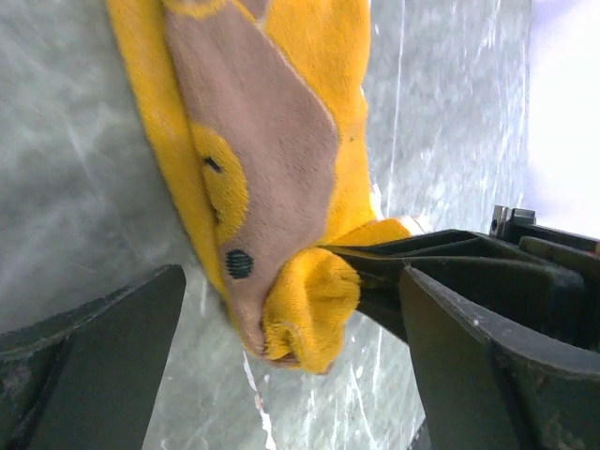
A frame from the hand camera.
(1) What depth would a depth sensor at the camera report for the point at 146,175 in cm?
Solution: 14.5
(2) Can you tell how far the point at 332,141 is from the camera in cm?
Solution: 18.3
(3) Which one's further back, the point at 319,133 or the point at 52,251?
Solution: point at 319,133
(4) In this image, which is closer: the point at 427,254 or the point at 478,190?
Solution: point at 427,254
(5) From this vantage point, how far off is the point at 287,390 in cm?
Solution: 21.9
